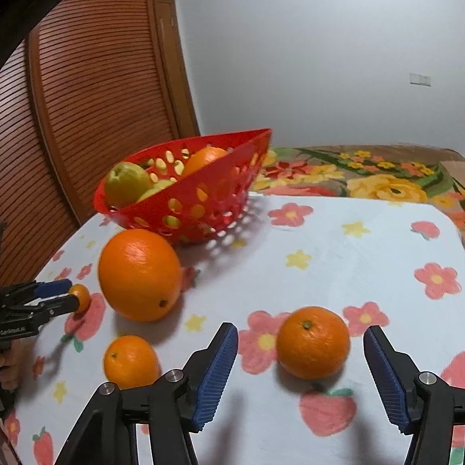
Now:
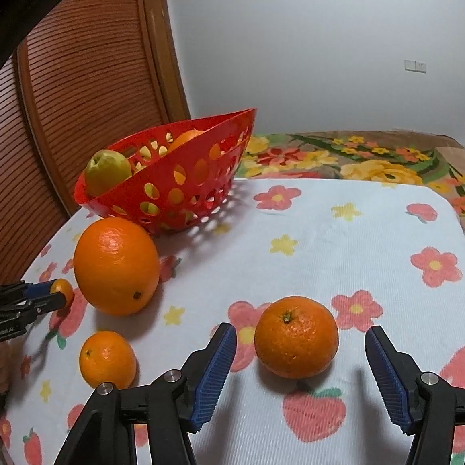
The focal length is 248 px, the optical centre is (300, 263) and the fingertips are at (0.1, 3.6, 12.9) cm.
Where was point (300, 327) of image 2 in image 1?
[319, 333]
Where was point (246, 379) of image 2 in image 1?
[264, 380]
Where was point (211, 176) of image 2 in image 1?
[230, 194]
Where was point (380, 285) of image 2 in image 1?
[387, 297]
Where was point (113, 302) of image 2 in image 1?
[139, 309]
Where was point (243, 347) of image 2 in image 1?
[262, 352]
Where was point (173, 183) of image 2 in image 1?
[196, 200]
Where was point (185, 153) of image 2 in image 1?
[208, 172]
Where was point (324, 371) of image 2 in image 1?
[337, 374]
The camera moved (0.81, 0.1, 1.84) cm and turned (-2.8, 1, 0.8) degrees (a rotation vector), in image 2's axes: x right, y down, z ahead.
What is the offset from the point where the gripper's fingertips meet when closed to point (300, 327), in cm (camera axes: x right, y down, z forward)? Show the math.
Same point in image 1: (319, 333)
Lens distortion: small
Without the rotation = (319, 333) rotated by (2.8, -1, -0.8) degrees = (315, 320)
Shift in x = 315 - 300 = 15 px
Pixels from centre = 315 - 300 = 15 px
Depth = (focal length * move right - pixels from centre * move ahead) / shift = (248 * 0.81 - 15 * 1.84) / 15 = (200.88 - 27.6) / 15 = 173.28 / 15 = 11.6 cm
Right of the camera = (x - centre x) * depth / focal length = (300 - 300) * 11.6 / 248 = 0.0 cm
Down from the camera = (y - centre y) * depth / focal length = (327 - 263) * 11.6 / 248 = 3.0 cm
Offset = (right, down, depth) - fingertips = (0.0, 3.0, 11.6) - (0.1, 3.6, 12.9) = (-0.1, -0.6, -1.3) cm
Between the fingers? yes
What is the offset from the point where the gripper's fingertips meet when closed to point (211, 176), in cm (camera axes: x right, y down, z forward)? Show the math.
Same point in image 1: (230, 194)
Lens distortion: too large to triangulate
Depth by eye ~ 20.9 cm
Right of the camera ~ -8.2 cm
Down from the camera ~ -8.1 cm
Offset = (right, down, depth) - fingertips = (-8.2, -8.1, 20.9) - (0.1, 3.6, 12.9) = (-8.3, -11.7, 8.0) cm
Between the fingers? no
